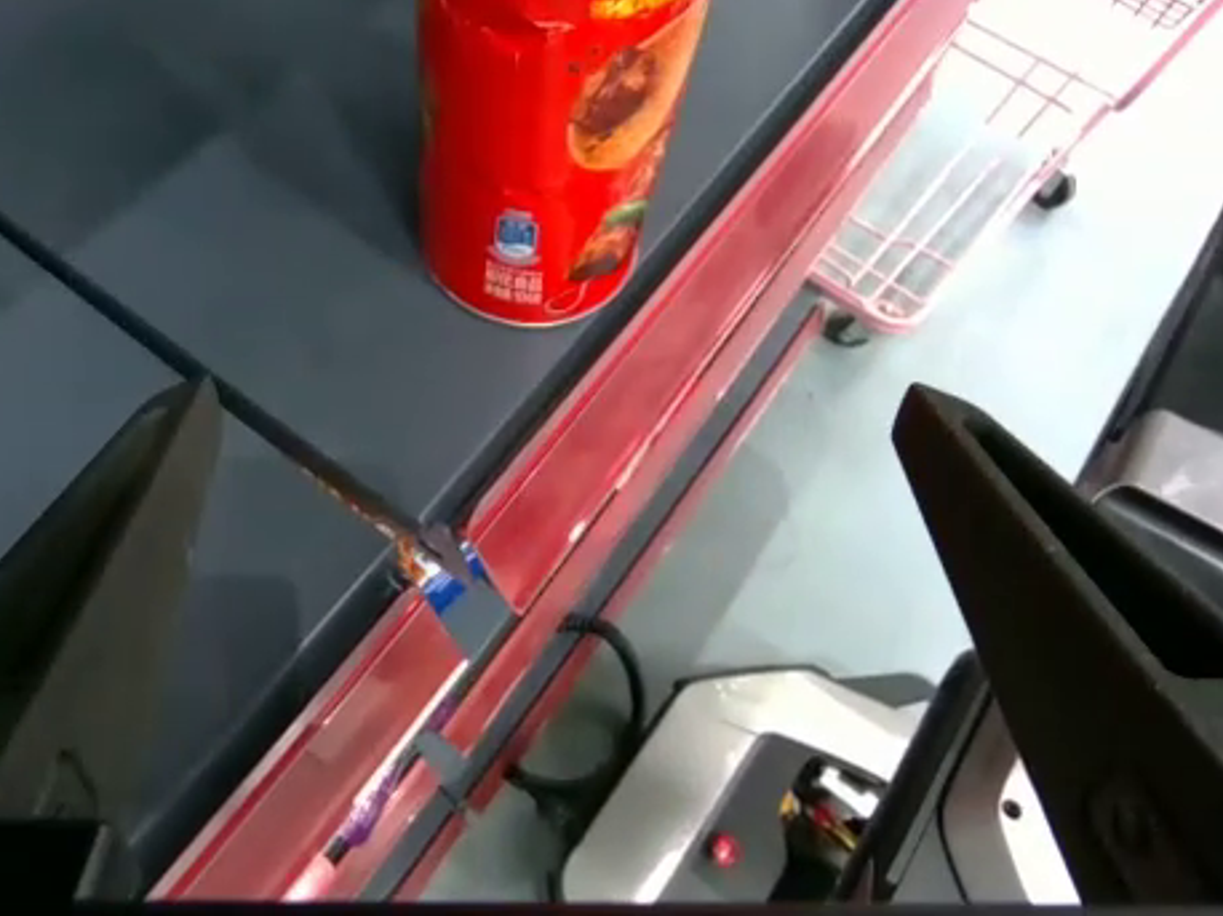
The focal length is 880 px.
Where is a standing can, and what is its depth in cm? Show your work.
Location: (554, 142)
Endpoints: (423, 141), (668, 141)
Span in pixels = 668 - 423 = 245 px
Real span ≈ 5.9 cm
Depth = focal length · real span / span in pixels = 880 · 5.9 / 245 = 21.2 cm
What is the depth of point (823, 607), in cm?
117.7
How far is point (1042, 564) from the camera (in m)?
0.09
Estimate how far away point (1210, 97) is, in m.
1.76
